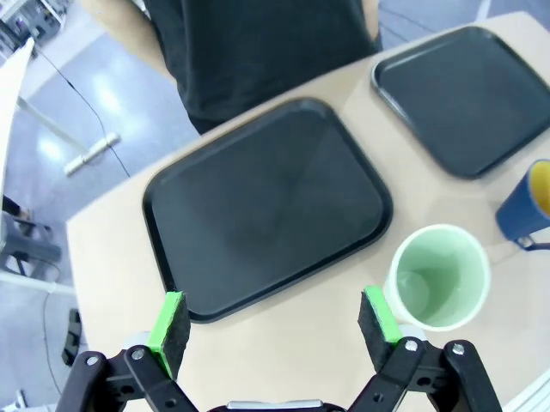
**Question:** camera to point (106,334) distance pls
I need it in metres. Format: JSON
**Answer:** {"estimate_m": 0.440}

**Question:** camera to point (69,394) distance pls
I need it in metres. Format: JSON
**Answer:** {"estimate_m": 0.065}

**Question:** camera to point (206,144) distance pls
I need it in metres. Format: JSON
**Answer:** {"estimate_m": 0.499}

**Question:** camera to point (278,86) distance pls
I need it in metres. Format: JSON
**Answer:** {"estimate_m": 0.528}

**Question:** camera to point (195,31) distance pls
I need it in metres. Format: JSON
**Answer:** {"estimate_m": 0.401}

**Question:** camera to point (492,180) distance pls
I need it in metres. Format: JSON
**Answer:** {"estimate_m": 0.386}

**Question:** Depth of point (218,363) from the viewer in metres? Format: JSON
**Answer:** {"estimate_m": 0.390}

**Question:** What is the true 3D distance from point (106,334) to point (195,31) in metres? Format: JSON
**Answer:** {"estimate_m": 0.503}

